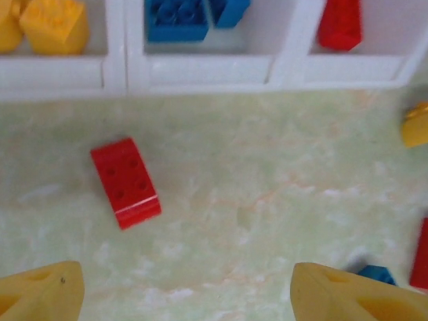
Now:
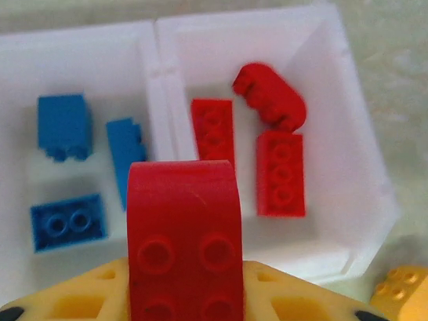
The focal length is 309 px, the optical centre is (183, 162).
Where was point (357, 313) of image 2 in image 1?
on the gripper
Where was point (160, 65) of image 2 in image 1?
out of view
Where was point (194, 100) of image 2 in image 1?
out of view
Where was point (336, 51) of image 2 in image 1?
out of view
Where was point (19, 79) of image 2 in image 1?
out of view
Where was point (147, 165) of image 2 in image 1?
moved
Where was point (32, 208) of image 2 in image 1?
out of view
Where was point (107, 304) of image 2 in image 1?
on the gripper
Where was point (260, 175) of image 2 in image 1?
[325, 9]
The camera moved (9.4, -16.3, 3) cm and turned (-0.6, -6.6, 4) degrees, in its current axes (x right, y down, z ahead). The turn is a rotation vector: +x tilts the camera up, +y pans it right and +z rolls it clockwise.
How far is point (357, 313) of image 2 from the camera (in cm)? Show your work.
Match in image 1: it moves with the camera, so can't triangulate
Estimated depth ≈ 6.2 cm
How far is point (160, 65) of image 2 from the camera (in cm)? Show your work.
Match in image 1: out of view, so can't triangulate
Estimated depth ≈ 18.2 cm
